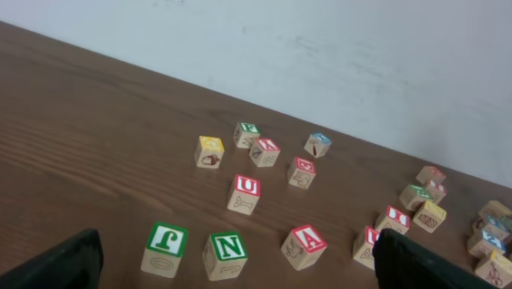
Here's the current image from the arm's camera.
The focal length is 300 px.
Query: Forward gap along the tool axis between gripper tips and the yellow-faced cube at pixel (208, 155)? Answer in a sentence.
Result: The yellow-faced cube at pixel (208, 155) lies ahead of the gripper tips, along the gripper axis, by 0.269 meters.
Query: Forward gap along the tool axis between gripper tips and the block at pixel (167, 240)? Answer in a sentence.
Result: The block at pixel (167, 240) lies ahead of the gripper tips, along the gripper axis, by 0.118 meters.
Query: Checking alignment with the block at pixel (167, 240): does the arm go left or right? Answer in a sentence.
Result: Measured against the claw, the block at pixel (167, 240) lies left.
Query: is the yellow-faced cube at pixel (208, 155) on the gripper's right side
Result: no
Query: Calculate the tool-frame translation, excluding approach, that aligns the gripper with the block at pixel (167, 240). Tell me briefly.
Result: It's 0.057 meters left and 0.113 meters down.
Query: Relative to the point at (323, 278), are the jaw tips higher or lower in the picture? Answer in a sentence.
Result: The jaw tips are higher in the picture.
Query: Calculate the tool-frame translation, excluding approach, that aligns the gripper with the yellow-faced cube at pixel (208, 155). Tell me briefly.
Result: Go 0.034 meters left and 0.114 meters down.
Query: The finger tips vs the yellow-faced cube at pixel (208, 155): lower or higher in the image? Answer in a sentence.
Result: The finger tips are lower in the image.
